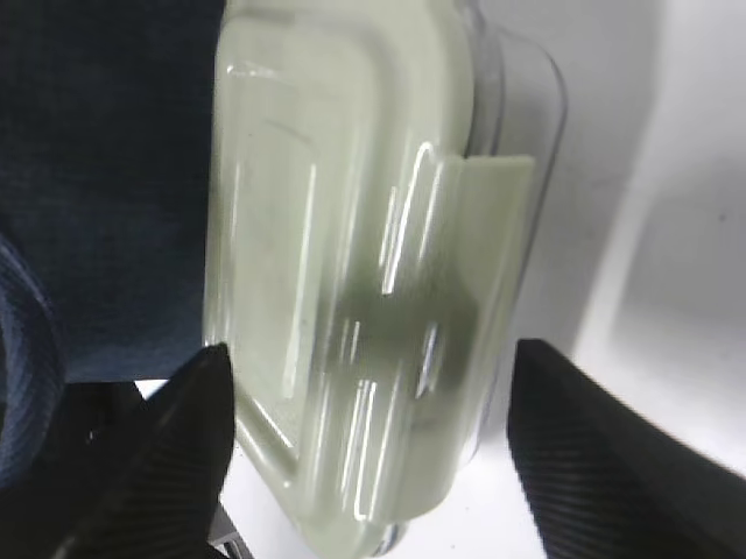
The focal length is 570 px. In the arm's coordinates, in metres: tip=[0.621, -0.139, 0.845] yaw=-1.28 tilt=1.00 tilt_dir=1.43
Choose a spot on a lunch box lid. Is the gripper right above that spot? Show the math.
Lunch box lid: at (351, 292)
Where the gripper would land: (394, 373)
Gap right in the picture ≈ -0.009 m
Gap up in the picture ≈ 0.017 m
Picture right, in the arm's axes = (cos(yaw), sin(yaw)) = (cos(-1.28), sin(-1.28)) = (0.287, -0.958)
Picture up, in the arm's axes = (-sin(yaw), cos(yaw)) = (0.958, 0.287)
Move = gap right × picture right + gap up × picture up = -0.009 × (0.287, -0.958) + 0.017 × (0.958, 0.287) = (0.014, 0.014) m
Target = tip + move = (0.621, -0.139) + (0.014, 0.014) = (0.635, -0.125) m
Distance to move = √(0.014² + 0.014²) = 0.01980 m
Lined up (within 0.02 m)? 0.01980 < 0.02, so yes
